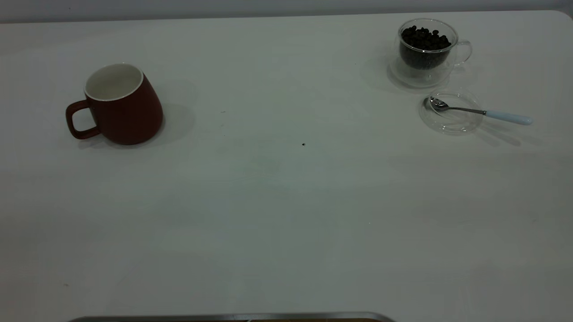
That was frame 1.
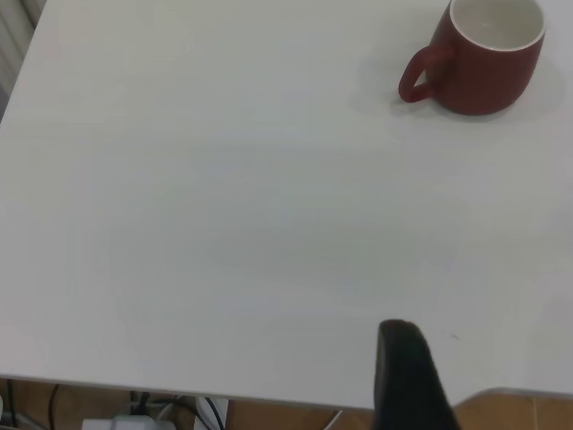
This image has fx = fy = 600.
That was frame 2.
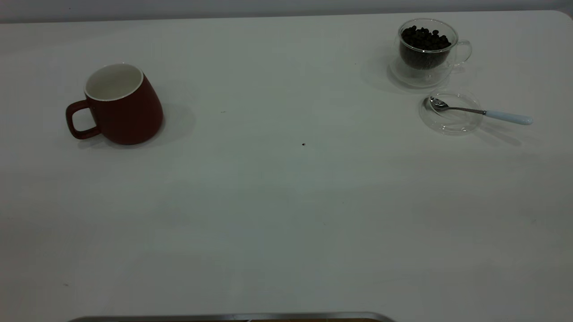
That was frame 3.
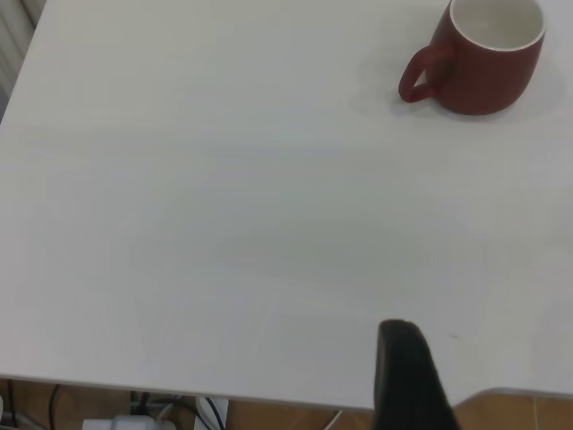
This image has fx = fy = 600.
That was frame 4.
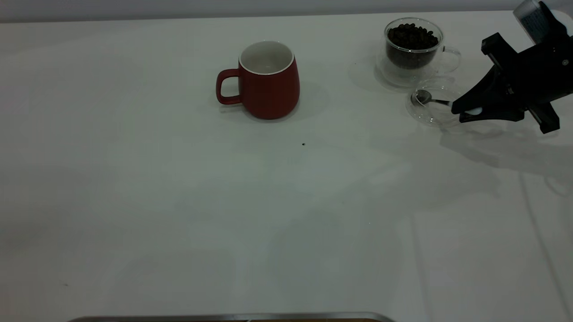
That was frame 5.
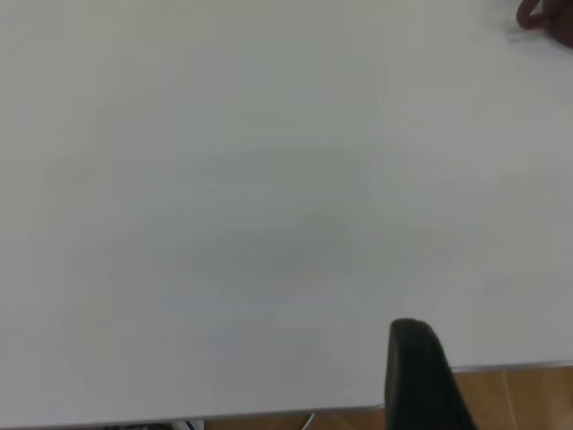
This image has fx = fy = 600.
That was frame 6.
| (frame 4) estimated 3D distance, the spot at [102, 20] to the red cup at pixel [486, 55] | 37.9 centimeters |
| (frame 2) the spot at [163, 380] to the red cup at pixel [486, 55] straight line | 36.2 centimeters |
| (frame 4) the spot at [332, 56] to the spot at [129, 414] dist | 104.8 centimeters |
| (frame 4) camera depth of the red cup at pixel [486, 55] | 49.4 centimeters |
